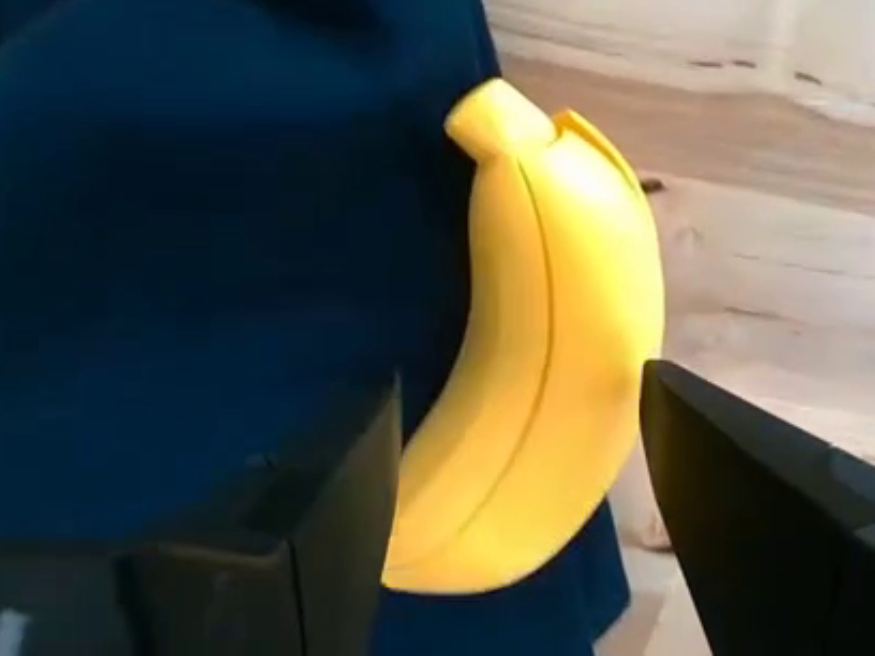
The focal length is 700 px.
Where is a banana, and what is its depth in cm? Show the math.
Position in the image: (524, 440)
Edge pixels: (503, 587), (570, 111)
Size in the image = √((570 - 503)² + (587 - 111)²) = 481 px
Real size ≈ 8.9 cm
Distance = focal length · real size / size in the image = 700 · 8.9 / 481 = 13.0 cm
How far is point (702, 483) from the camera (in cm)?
8.3
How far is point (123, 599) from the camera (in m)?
0.036
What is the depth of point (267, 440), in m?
0.139
